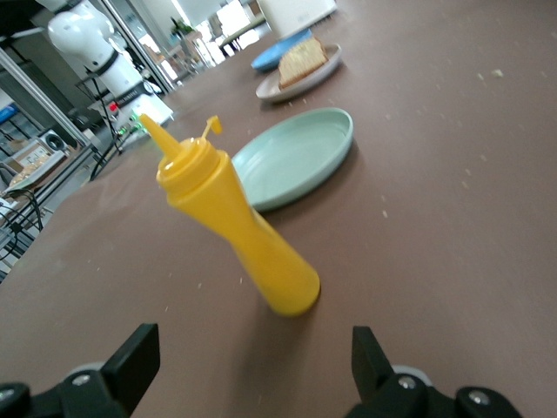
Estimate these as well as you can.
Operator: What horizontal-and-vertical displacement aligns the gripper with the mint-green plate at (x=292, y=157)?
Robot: 3.0 cm to the right / 9.7 cm up
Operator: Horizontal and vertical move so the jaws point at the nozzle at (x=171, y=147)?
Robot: 5.4 cm to the left / 9.2 cm up
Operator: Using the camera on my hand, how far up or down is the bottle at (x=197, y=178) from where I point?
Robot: 7.4 cm up
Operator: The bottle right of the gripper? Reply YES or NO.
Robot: NO
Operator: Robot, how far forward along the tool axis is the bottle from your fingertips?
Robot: around 4.6 cm
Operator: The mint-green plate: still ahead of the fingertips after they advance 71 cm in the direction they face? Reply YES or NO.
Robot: NO
